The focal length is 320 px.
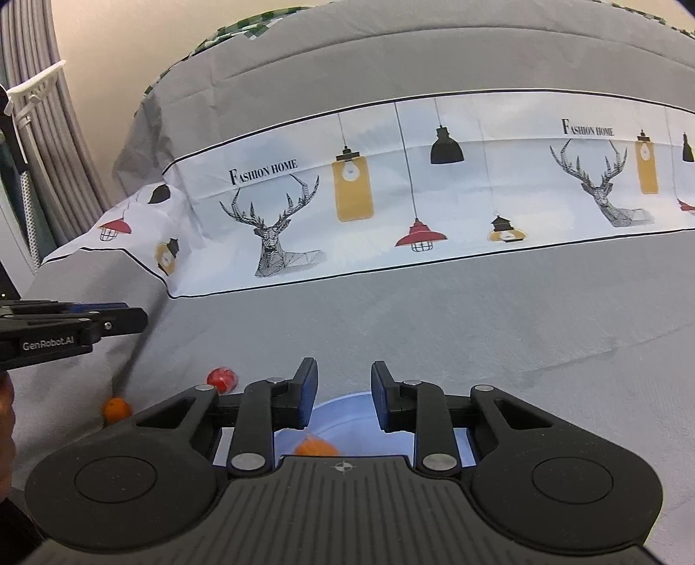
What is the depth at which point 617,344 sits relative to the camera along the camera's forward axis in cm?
25.2

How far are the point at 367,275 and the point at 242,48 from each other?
493 mm

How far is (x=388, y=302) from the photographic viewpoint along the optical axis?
1.338 feet

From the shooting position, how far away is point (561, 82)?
398 mm

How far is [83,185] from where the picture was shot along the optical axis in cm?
74.3

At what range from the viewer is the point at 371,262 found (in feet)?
1.597

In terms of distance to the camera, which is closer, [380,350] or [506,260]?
[380,350]

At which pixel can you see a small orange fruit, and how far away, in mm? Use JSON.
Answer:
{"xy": [116, 410], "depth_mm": 314}

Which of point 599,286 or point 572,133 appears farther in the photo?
point 572,133

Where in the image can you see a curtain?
(39, 131)

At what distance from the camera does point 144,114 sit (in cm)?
56.5

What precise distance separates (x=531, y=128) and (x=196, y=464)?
622 millimetres

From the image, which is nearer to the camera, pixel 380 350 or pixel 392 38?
pixel 380 350

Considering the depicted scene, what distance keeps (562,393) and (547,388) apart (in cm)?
1.6

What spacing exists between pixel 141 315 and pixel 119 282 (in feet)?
0.963

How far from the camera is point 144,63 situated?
1.966 feet

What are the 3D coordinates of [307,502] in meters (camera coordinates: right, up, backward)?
(-0.006, -0.036, -0.047)

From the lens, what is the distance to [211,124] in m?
0.520

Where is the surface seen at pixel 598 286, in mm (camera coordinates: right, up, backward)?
(326, 7, -324)

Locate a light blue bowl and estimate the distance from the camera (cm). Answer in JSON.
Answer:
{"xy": [348, 413], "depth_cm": 27.6}
